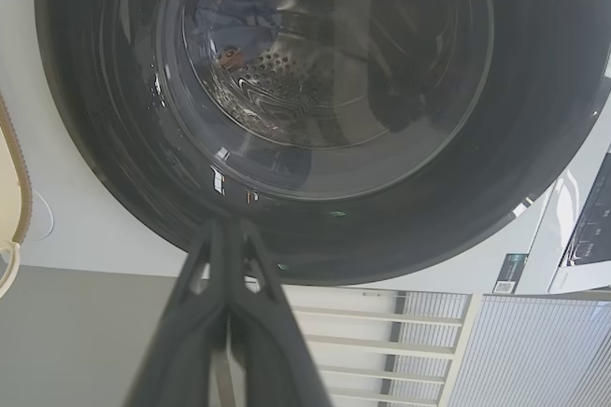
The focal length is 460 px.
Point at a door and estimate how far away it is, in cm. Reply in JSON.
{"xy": [92, 11], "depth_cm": 37.1}
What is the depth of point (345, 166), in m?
0.449
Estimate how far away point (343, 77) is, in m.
0.421
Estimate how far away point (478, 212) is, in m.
0.413
